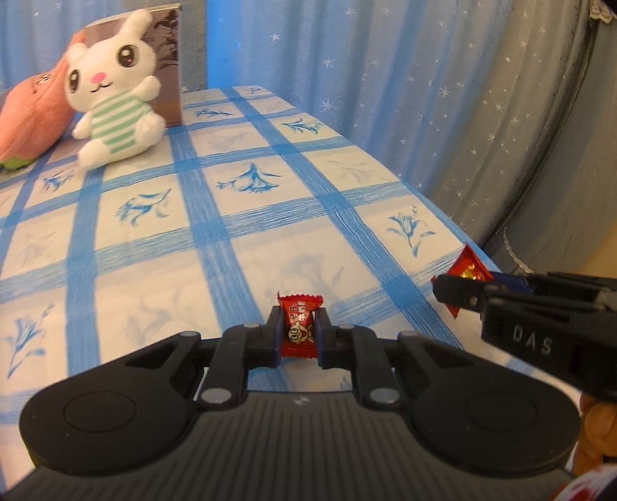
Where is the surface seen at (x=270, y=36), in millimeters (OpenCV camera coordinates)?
(-65, -444, 498)

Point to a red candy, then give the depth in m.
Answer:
(299,328), 0.142 m

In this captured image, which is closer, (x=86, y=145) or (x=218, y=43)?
(x=86, y=145)

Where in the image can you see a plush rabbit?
(116,89)

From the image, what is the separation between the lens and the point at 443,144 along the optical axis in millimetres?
799

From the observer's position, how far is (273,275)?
0.210 metres

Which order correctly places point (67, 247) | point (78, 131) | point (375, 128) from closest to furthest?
point (67, 247) → point (78, 131) → point (375, 128)

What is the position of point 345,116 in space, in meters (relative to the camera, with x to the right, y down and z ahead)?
(0.108, -0.309, 0.645)

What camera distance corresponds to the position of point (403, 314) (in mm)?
199

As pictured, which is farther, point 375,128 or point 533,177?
point 533,177

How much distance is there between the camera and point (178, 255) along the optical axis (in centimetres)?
21.1

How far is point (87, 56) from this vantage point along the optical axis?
210mm

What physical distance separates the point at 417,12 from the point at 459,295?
686 mm

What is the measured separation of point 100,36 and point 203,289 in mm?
363

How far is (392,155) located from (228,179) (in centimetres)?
65.2

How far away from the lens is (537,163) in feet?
2.529

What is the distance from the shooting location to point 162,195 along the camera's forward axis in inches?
10.12

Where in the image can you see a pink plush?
(31, 116)

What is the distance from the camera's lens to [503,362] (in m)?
0.172

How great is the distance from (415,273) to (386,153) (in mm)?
649

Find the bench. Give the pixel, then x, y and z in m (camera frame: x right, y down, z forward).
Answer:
(239, 239), at (-0.049, -0.004, 0.230)
